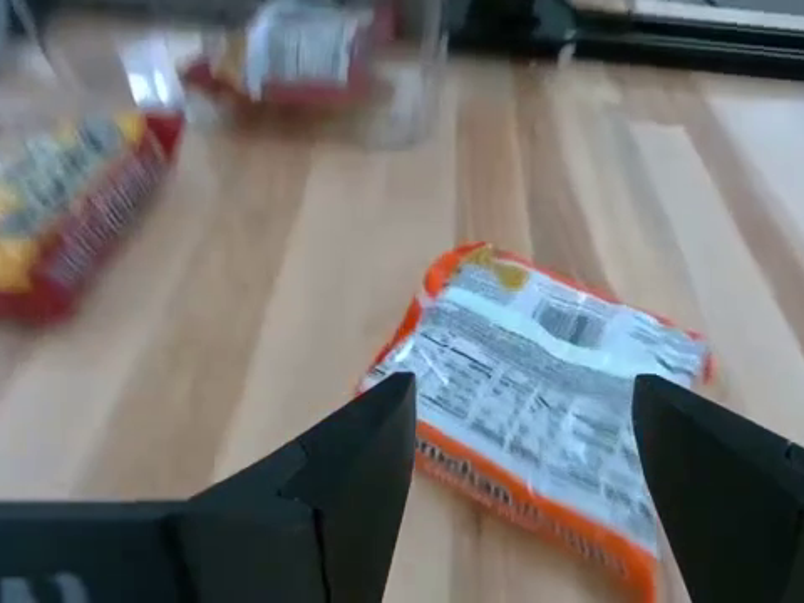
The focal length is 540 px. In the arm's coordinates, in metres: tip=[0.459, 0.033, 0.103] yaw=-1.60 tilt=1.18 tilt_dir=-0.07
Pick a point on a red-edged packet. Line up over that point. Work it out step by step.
Red-edged packet: at (46, 181)
Spot straight below the gripper: (477, 590)
Gap right in the picture ≈ -0.201 m
Gap up in the picture ≈ 0.148 m
Picture right, in the arm's axes = (cos(yaw), sin(yaw)) = (cos(-1.60), sin(-1.60)) = (-0.029, -1.000)
Picture up, in the arm's axes = (-sin(yaw), cos(yaw)) = (1.000, -0.029)
Move = gap right · picture right + gap up · picture up = -0.201 · (-0.029, -1.000) + 0.148 · (1.000, -0.029) = (0.154, 0.197) m
New position = tip + move = (0.459, 0.033) + (0.154, 0.197) = (0.613, 0.230) m
Length of the move = √(0.154² + 0.197²) = 0.250 m
Lined up already (within 0.02 m)? 0.250 ≥ 0.02, so no
